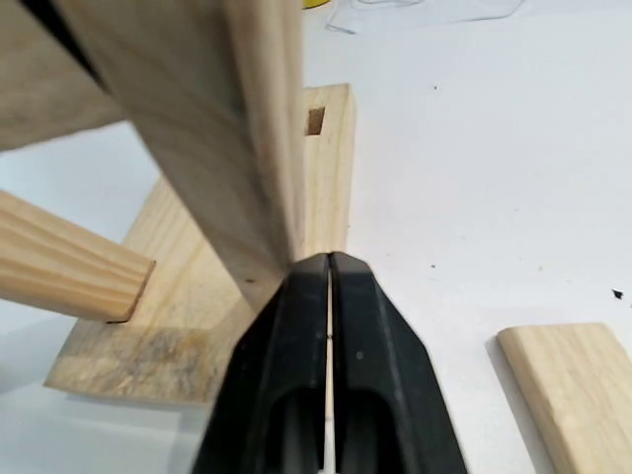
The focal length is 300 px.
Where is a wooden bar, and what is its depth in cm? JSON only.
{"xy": [60, 267], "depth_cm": 11.7}
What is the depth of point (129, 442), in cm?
13.7
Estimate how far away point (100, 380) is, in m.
0.13
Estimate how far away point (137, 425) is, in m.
0.14
